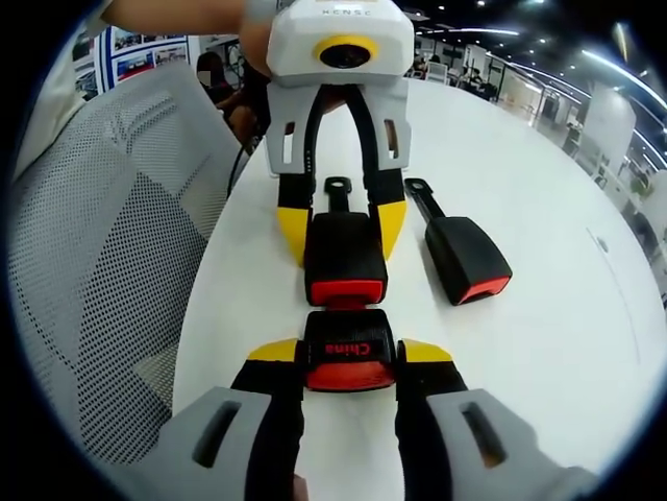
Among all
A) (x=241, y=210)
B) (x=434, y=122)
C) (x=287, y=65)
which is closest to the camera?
(x=287, y=65)

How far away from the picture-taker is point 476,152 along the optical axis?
12.78 inches

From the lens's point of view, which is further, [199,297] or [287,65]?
[199,297]

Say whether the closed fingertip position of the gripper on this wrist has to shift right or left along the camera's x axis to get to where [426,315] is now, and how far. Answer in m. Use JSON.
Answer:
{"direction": "right", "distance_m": 0.058}

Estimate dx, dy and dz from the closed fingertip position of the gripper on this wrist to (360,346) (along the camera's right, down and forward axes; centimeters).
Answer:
(0.6, -1.2, -2.0)

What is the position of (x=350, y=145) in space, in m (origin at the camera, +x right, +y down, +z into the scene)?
(0.017, -0.161, 0.317)

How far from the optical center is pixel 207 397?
52 mm

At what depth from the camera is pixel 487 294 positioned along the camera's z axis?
141 millimetres

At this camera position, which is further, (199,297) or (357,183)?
(357,183)

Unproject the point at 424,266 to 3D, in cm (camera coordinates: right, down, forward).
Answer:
(6.9, 1.4, 17.1)

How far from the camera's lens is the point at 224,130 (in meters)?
0.24

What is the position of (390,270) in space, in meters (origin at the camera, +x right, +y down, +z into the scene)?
(0.039, 0.017, 0.169)

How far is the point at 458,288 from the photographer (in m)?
0.13

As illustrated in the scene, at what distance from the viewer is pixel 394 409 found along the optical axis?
0.10 metres

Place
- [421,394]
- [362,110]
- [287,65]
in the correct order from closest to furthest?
[421,394], [287,65], [362,110]

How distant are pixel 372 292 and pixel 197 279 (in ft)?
0.47

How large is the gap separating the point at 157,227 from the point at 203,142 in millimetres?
127

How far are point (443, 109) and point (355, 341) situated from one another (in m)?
0.67

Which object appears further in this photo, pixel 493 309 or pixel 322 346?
pixel 493 309

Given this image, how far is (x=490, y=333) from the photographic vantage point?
13.0 centimetres

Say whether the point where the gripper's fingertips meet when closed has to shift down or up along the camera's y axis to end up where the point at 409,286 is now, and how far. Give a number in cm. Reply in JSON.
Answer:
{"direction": "up", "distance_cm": 3.4}

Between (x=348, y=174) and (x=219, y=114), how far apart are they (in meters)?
0.21

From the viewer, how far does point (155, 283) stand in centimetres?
13.7

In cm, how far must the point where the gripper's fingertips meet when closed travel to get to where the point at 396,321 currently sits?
4.0

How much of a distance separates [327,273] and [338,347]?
0.04m

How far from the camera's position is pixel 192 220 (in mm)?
187
